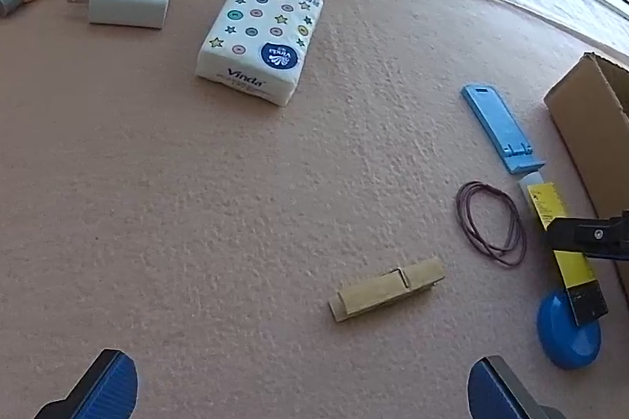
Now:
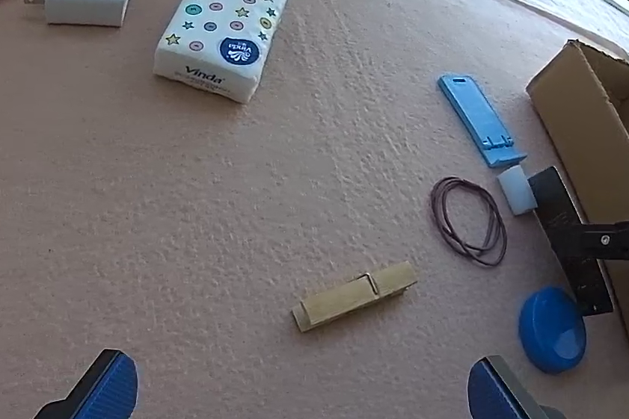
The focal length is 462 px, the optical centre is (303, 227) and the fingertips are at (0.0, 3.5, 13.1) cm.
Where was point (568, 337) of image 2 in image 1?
[584, 335]
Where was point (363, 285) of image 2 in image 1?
[394, 279]
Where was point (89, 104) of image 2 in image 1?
[133, 101]
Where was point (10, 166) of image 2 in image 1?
[56, 156]
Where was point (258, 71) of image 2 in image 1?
[296, 75]
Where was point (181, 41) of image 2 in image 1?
[224, 44]
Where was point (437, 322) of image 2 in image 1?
[462, 316]
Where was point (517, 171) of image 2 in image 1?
[536, 177]
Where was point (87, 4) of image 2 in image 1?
[130, 5]
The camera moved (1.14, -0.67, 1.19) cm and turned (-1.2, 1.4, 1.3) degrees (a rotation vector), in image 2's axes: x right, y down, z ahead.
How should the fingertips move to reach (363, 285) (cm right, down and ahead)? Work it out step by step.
In image 1: (394, 279)
Lens distortion: too large to triangulate
Depth by eye ≈ 19.7 cm
Right of the camera = (x - centre x) * depth / focal length = (363 - 303) * 19.7 / 462 = 2.6 cm
Down from the camera = (y - centre y) * depth / focal length = (285 - 227) * 19.7 / 462 = 2.5 cm
Offset = (right, down, depth) - fingertips = (2.6, 2.5, 19.7) - (0.0, 3.5, 13.1) = (2.6, -1.0, 6.6) cm
Is that point where the fingertips would close? no
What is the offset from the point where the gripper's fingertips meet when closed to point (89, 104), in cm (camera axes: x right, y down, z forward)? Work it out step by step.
In image 1: (133, 101)
Lens distortion: too large to triangulate
Depth by eye ≈ 20.3 cm
Right of the camera ≈ -10.5 cm
Down from the camera ≈ -6.0 cm
Offset = (right, down, depth) - fingertips = (-10.5, -6.0, 20.3) - (0.0, 3.5, 13.1) = (-10.5, -9.5, 7.2) cm
Is that point where the fingertips would close? no
